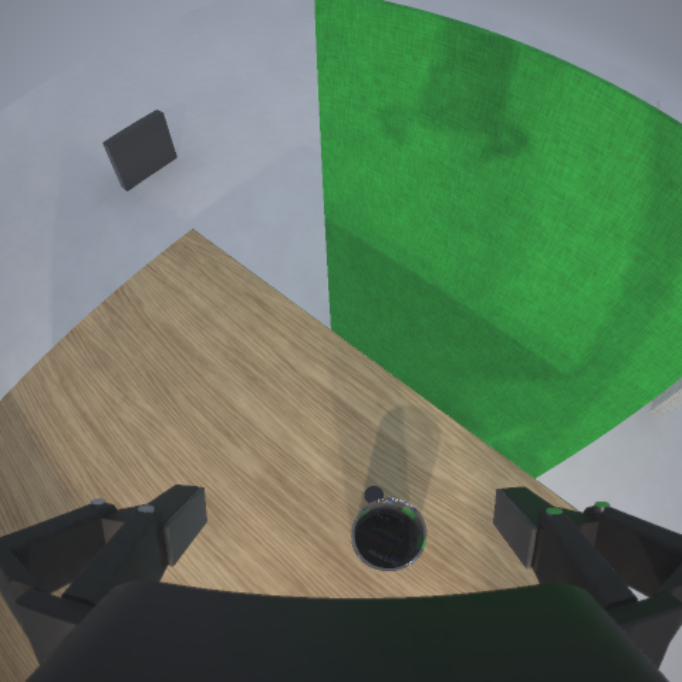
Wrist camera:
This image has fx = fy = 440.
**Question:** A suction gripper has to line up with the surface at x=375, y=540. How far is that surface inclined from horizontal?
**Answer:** 0 degrees.

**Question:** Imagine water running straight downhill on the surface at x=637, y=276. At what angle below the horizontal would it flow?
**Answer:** 90 degrees.

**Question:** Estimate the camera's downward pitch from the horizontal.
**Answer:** 60 degrees.

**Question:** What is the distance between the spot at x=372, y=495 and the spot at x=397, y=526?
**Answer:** 46 mm.

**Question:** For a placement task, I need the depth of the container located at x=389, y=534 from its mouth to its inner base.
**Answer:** 84 mm.

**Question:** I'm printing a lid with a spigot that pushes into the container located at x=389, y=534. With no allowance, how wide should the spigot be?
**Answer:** 65 mm.

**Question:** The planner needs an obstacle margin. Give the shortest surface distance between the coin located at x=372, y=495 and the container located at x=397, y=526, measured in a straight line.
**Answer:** 10 mm.

